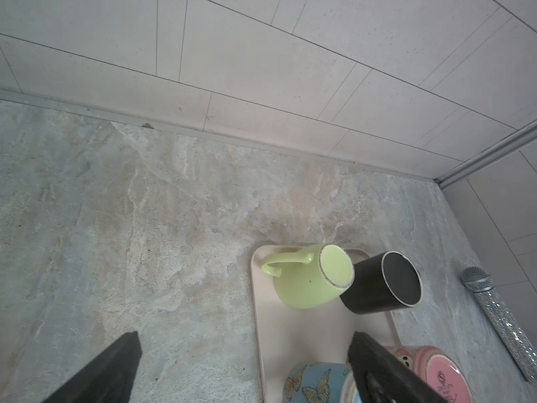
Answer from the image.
(1) would 45 centimeters of forward travel leave the gripper short of the black mug
Solution: Nope
(2) Does the black mug lie on the left-hand or right-hand side of the gripper? Tell me briefly.
Solution: Right.
